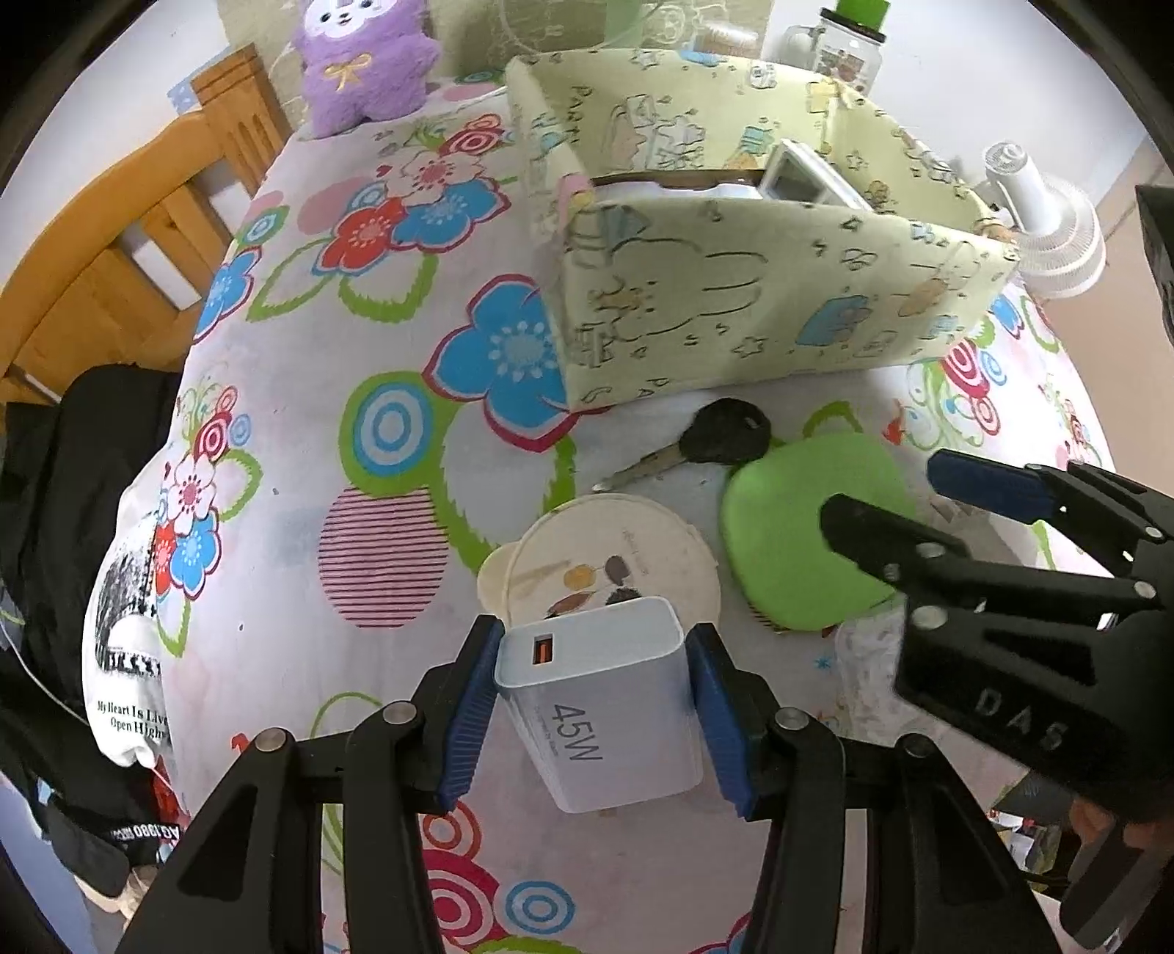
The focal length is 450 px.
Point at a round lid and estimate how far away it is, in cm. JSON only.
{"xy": [588, 558], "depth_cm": 15.6}
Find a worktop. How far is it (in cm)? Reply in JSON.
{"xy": [309, 382], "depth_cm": 18.2}
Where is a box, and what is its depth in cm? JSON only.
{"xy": [771, 309], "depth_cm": 12.8}
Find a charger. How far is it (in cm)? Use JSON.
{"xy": [602, 705], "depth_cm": 9.9}
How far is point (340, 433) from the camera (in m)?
0.17
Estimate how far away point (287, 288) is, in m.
0.20
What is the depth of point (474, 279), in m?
0.20
